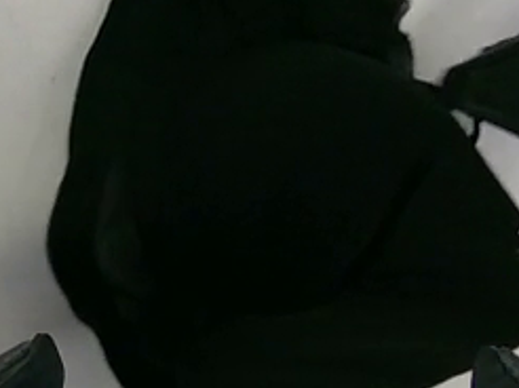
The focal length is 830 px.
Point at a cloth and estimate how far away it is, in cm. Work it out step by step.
Position in the image: (287, 247)
Edges: (52, 259), (410, 71)
Size in pixels = sqrt((410 - 52)^2 + (259 - 71)^2) = 404 px
Real size: about 13.2 cm
Distance = focal length * real size / size in pixels = 830 * 13.2 / 404 = 27.1 cm
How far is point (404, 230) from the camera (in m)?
0.27
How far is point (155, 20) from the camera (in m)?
0.28
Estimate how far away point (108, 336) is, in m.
0.27
